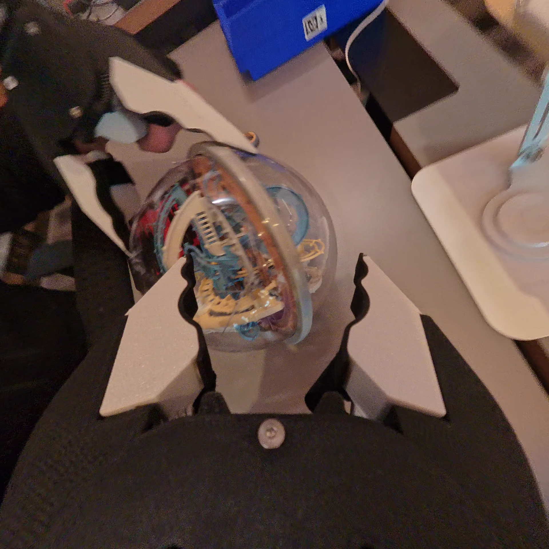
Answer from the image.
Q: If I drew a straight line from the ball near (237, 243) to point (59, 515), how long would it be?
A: around 0.133 m
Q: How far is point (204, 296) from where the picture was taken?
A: around 0.170 m
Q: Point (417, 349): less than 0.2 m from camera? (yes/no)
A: yes
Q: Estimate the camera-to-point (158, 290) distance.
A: around 0.097 m
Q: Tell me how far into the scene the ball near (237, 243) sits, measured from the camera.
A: around 0.157 m
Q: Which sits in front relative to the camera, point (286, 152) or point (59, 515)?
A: point (59, 515)
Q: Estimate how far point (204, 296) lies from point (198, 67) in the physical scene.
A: around 0.632 m
